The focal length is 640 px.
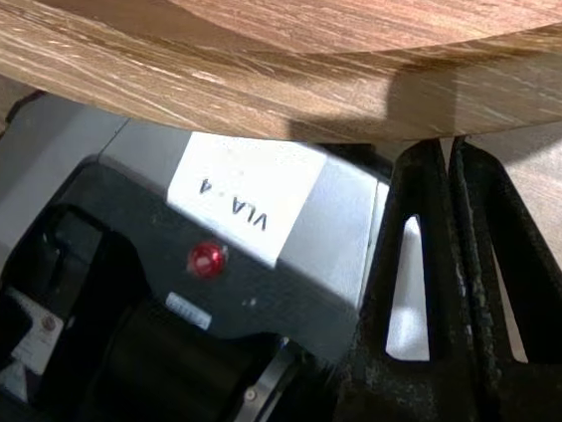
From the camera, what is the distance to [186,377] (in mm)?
582

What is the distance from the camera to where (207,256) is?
0.50 m

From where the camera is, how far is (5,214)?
0.57 meters

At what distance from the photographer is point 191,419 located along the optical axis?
1.912ft

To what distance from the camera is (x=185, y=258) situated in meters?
0.51

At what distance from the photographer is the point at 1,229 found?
574 millimetres

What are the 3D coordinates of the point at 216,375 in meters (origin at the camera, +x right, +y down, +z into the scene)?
(-0.052, 0.140, 0.572)

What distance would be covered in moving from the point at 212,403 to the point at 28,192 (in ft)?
0.77

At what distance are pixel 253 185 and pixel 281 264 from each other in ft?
0.20

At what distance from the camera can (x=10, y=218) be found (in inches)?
22.43

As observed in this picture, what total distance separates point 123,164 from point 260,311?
0.16 m

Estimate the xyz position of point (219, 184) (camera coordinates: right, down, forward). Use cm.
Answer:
(-4.4, -2.0, 49.4)

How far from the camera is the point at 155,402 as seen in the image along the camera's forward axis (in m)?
0.59

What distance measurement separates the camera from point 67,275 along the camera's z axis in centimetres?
60.2

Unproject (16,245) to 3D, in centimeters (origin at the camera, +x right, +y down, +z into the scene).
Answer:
(-21.6, 2.7, 57.2)

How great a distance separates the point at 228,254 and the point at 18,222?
0.19 m
